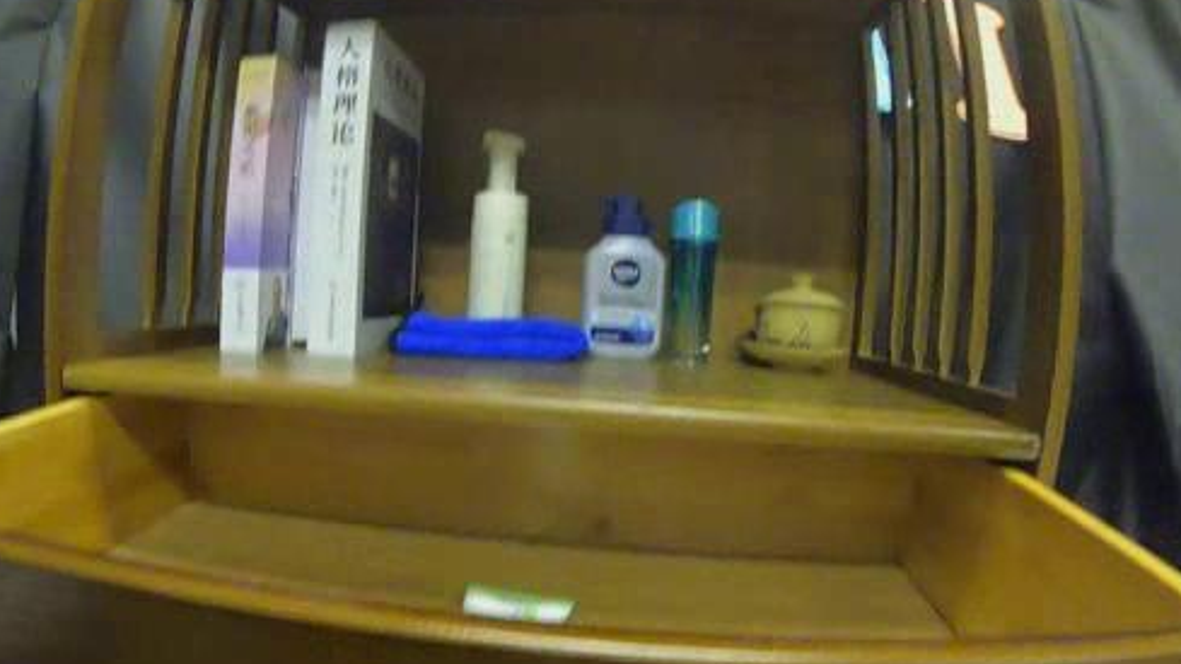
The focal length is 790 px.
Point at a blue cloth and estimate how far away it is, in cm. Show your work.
Pixel: (486, 334)
Edges: (394, 334), (590, 341)
Apparent size = √((590 - 394)² + (341 - 334)²) = 196 px
Actual size ≈ 13.2 cm
Distance from the camera = focal length · actual size / apparent size = 790 · 13.2 / 196 = 53.2 cm
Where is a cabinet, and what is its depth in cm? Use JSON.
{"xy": [559, 261], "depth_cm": 66.3}
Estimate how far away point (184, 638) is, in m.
0.152
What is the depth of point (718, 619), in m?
0.365
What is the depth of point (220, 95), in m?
0.500
